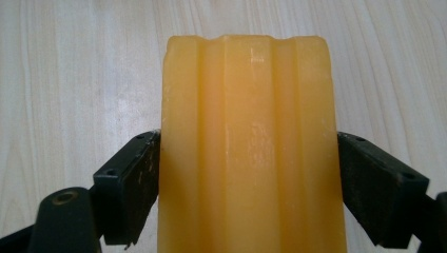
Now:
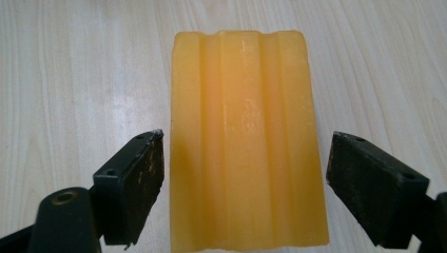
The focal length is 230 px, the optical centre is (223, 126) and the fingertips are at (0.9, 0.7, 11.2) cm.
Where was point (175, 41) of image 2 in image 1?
[168, 47]
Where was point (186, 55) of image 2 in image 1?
[180, 65]
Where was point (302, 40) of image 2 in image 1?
[324, 49]
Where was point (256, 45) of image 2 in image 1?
[268, 54]
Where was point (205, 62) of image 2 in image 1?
[204, 74]
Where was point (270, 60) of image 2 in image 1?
[284, 73]
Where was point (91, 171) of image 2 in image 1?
[77, 181]
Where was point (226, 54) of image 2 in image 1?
[230, 65]
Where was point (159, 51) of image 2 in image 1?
[156, 48]
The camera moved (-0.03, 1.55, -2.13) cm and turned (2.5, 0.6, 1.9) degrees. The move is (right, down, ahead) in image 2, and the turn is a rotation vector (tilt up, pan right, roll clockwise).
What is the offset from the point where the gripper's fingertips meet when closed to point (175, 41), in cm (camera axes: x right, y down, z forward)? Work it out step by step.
In image 1: (168, 47)
Lens distortion: small
Corrected for the turn = (168, 47) rotated by (-2.5, -0.6, -1.9) degrees = (164, 60)
Shift in y = 60 - 41 = 19 px
Pixels from centre = 60 - 126 = -66 px
Depth = (focal length * move down - pixels from centre * move ahead) / shift = (230 * 1.55 - (-66) * (-2.13)) / 19 = (356.5 - 140.58) / 19 = 215.92 / 19 = 11.4 cm
Right of the camera = (x - centre x) * depth / focal length = (175 - 223) * 11.4 / 230 = -2.4 cm
Down from the camera = (y - centre y) * depth / focal length = (41 - 126) * 11.4 / 230 = -4.2 cm
Offset = (right, down, depth) - fingertips = (-2.4, -4.2, 11.4) - (0.9, 0.7, 11.2) = (-3.3, -4.9, 0.2) cm
Between the fingers? no
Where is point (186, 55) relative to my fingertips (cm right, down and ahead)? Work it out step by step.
In image 1: (180, 65)
Lens distortion: small
Corrected for the turn = (180, 65) rotated by (-2.5, -0.6, -1.9) degrees = (176, 77)
Shift in y = 77 - 55 = 22 px
Pixels from centre = 77 - 126 = -49 px
Depth = (focal length * move down - pixels from centre * move ahead) / shift = (230 * 1.55 - (-49) * (-2.13)) / 22 = (356.5 - 104.37) / 22 = 252.13 / 22 = 11.5 cm
Right of the camera = (x - centre x) * depth / focal length = (186 - 223) * 11.5 / 230 = -1.9 cm
Down from the camera = (y - centre y) * depth / focal length = (55 - 126) * 11.5 / 230 = -3.5 cm
Offset = (right, down, depth) - fingertips = (-1.9, -3.5, 11.5) - (0.9, 0.7, 11.2) = (-2.8, -4.2, 0.3) cm
Between the fingers? no
